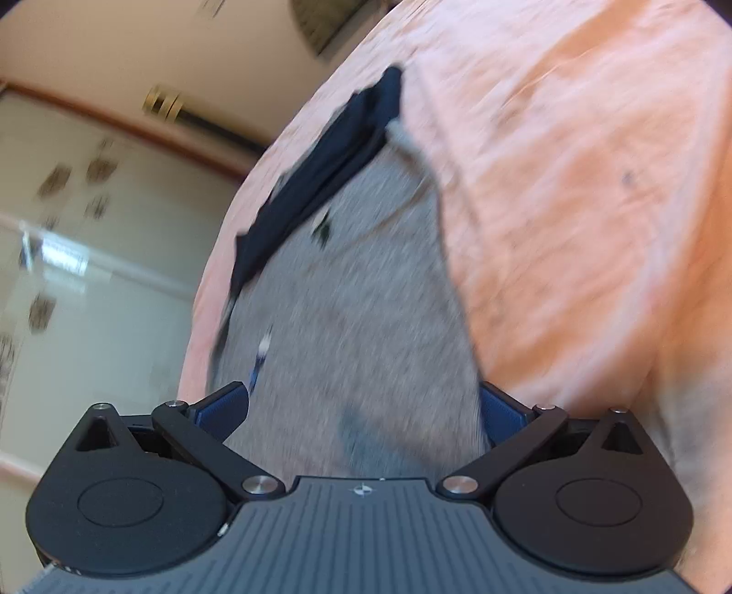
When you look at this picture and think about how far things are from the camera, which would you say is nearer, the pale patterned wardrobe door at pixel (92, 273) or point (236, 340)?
point (236, 340)
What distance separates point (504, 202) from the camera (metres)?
roughly 0.156 m
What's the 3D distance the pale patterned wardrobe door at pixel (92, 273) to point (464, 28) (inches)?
roughly 48.4 in
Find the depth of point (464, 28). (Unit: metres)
roughly 0.241 m
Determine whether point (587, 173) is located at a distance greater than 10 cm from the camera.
yep
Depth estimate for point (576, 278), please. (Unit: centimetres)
roughly 11.6 cm
